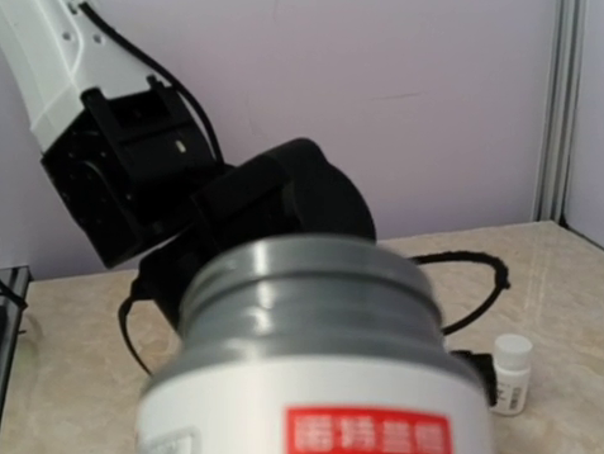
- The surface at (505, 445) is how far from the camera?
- ~45.0 cm
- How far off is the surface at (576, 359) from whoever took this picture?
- ~55.5 cm
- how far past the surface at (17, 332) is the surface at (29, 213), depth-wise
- ~13.5 cm
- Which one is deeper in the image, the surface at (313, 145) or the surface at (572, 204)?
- the surface at (572, 204)
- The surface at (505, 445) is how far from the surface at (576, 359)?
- ~15.0 cm
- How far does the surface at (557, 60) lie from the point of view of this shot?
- ~86.3 cm
